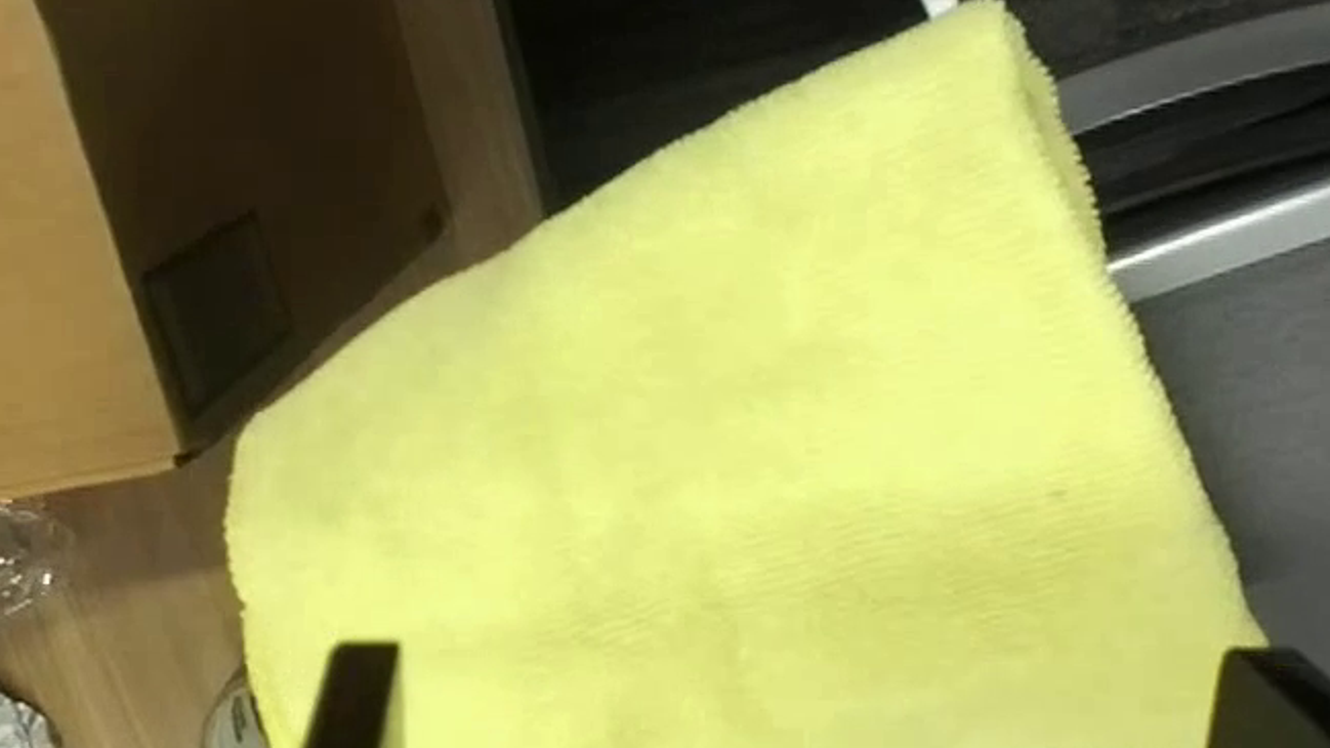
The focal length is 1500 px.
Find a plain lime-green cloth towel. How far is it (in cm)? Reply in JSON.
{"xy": [734, 480], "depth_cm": 24.5}
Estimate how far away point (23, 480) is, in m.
0.381
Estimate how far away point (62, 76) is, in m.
0.339
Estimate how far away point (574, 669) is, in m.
0.262
